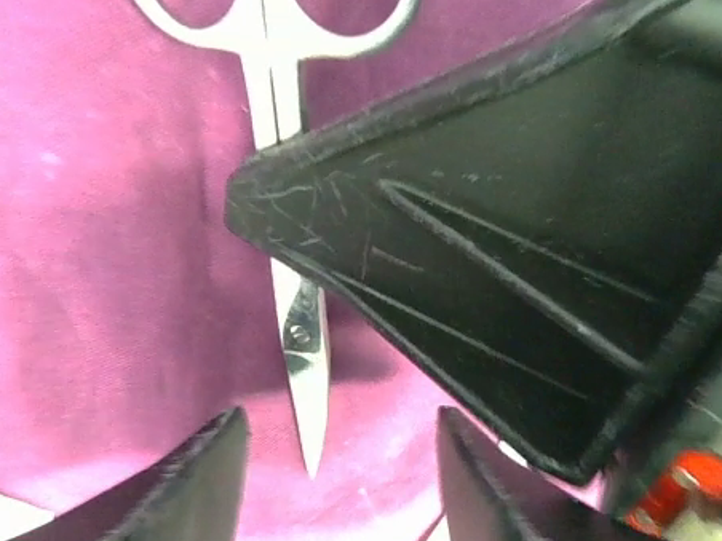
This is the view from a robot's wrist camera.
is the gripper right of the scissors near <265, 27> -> Yes.
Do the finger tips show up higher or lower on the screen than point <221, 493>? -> Higher.
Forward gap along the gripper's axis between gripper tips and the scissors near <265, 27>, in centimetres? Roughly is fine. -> Roughly 4 centimetres.
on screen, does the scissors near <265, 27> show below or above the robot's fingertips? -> Above.
